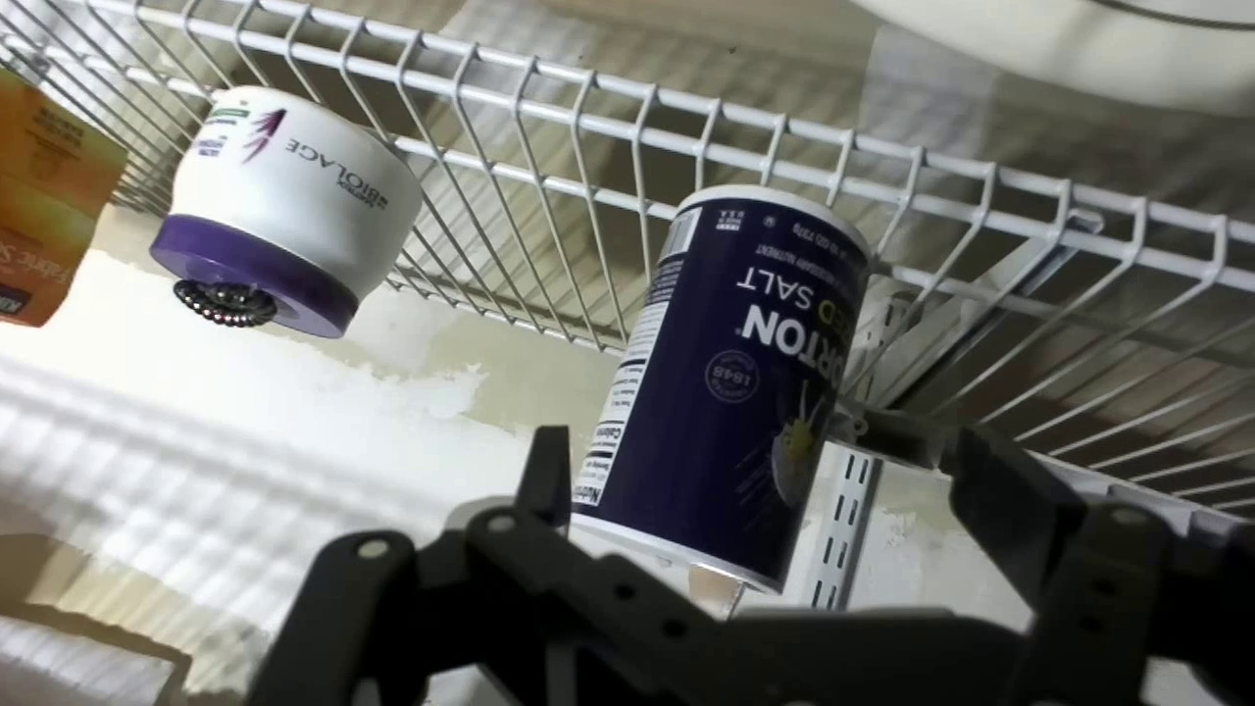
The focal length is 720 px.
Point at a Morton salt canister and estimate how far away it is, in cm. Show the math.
Pixel: (726, 393)
Edges: (671, 559), (788, 193)
Apparent size = √((788 - 671)² + (559 - 193)²) = 384 px
Physical size ≈ 13.8 cm
Distance from the camera = focal length × physical size / apparent size = 720 × 13.8 / 384 = 25.9 cm
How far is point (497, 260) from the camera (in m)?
0.441
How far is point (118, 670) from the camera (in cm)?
53.7
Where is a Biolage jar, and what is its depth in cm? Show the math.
Pixel: (293, 190)
Edges: (253, 287), (334, 113)
Apparent size = √((334 - 253)² + (287 - 113)²) = 192 px
Physical size ≈ 8.3 cm
Distance from the camera = focal length × physical size / apparent size = 720 × 8.3 / 192 = 31.1 cm
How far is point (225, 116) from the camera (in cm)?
30.9
